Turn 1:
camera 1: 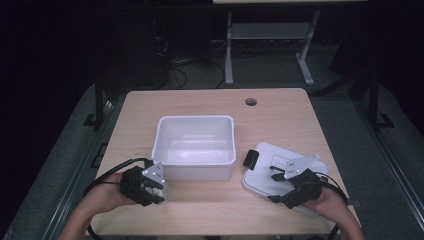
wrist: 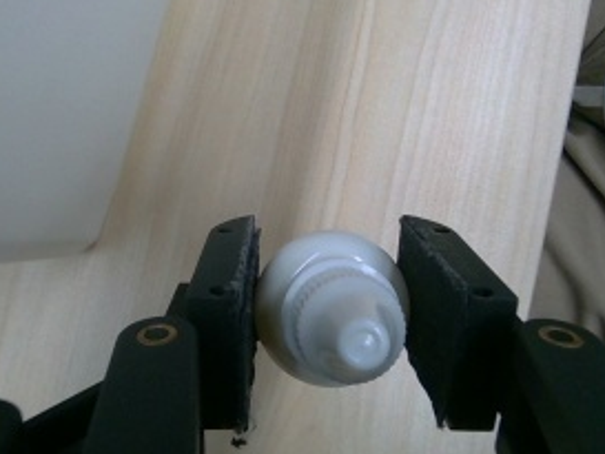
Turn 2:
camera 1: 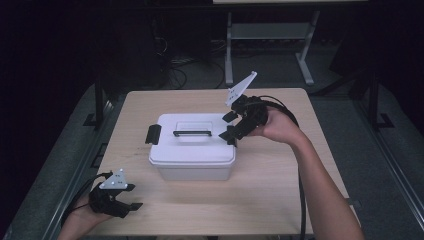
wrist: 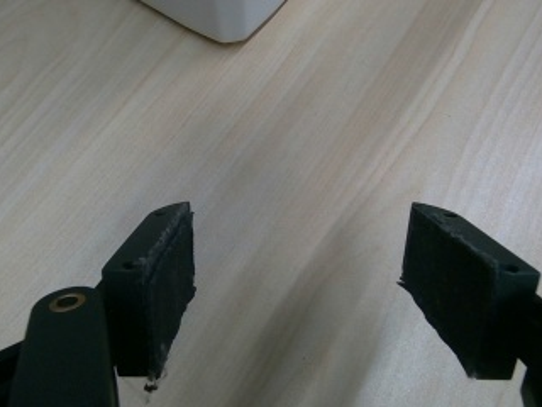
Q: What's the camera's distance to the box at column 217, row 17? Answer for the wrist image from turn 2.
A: 14.6 centimeters
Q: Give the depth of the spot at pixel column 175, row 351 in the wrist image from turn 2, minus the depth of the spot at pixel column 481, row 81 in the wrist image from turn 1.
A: -6.1 centimeters
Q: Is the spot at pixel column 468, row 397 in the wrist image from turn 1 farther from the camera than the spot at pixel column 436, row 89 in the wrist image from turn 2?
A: nope
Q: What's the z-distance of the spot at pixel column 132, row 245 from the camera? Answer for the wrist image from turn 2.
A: 7.9 centimeters
